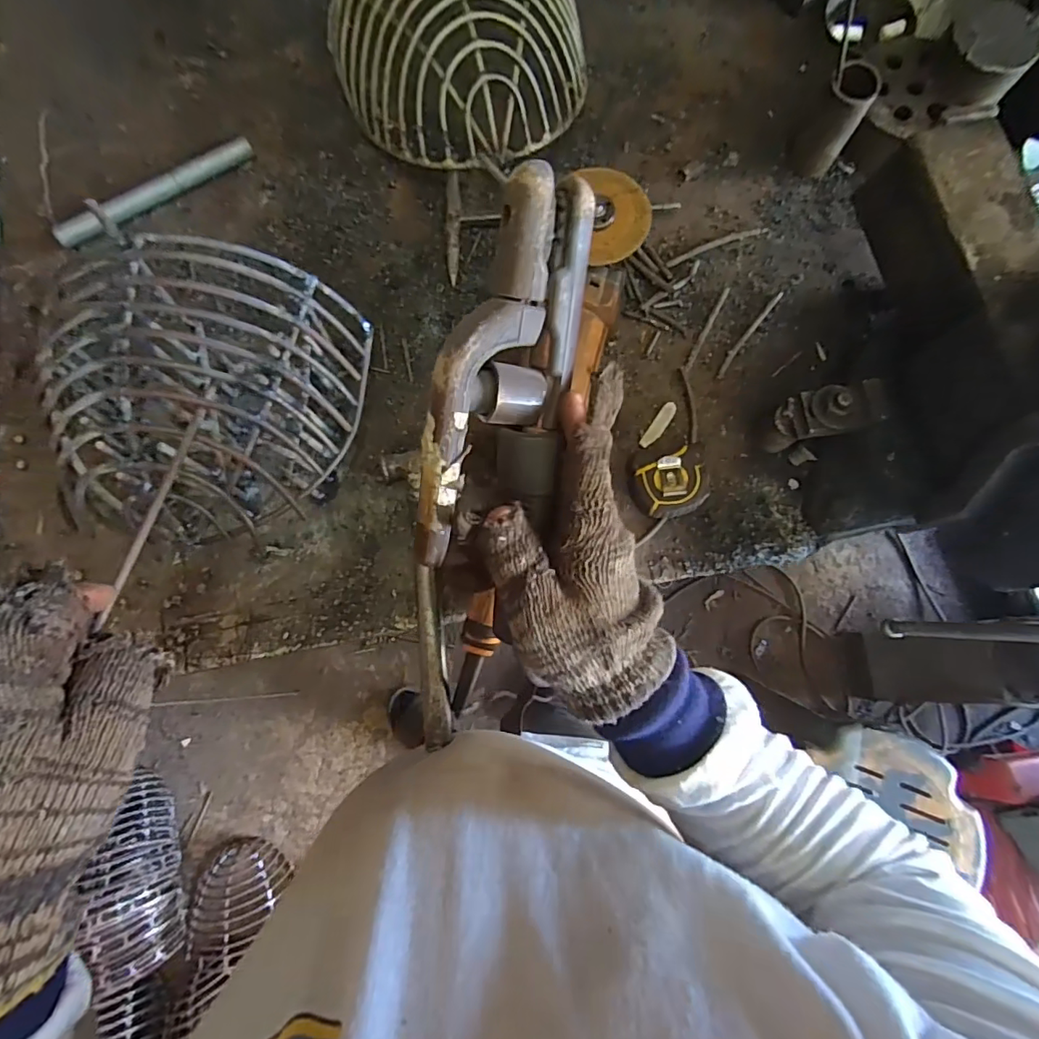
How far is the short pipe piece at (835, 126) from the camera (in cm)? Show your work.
Edges: (870, 63), (794, 175)
Physical size ≈ 12.3 cm
Size in pixels = √((870 − 794)² + (175 − 63)²) = 135 px
Focal length ≈ 530 px
Distance = focal length × physical size ÷ size in pixels = 530 × 12.3 ÷ 135 = 48.3 cm
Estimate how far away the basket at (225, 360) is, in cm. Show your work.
Edges: (35, 370), (368, 370)
Physical size ≈ 25.0 cm
Size in pixels = 368 − 35 = 333 px
Distance = focal length × physical size ÷ size in pixels = 530 × 25.0 ÷ 333 = 39.8 cm
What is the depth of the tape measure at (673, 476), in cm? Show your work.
Edges: (629, 481), (708, 481)
Physical size ≈ 6.7 cm
Size in pixels = 708 − 629 = 79 px
Distance = focal length × physical size ÷ size in pixels = 530 × 6.7 ÷ 79 = 44.9 cm
